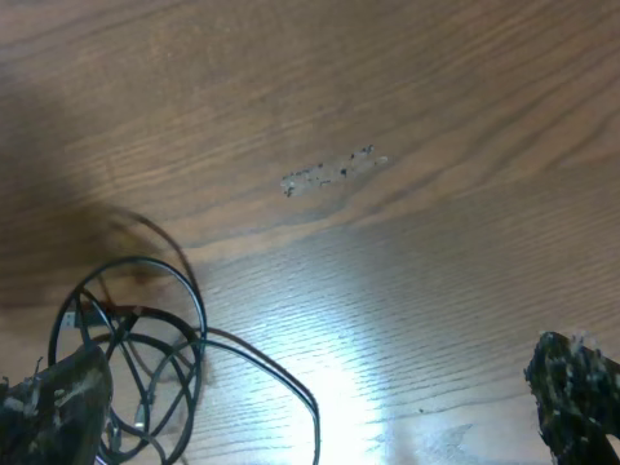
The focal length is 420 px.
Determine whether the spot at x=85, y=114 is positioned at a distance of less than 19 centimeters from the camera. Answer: no
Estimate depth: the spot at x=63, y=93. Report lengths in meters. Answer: I'd estimate 0.322 meters.
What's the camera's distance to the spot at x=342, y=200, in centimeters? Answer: Its depth is about 31.6 centimeters.
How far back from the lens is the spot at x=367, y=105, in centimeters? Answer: About 30.3 centimeters.
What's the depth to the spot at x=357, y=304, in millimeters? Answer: 329 millimeters, roughly.
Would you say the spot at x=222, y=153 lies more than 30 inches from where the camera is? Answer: no
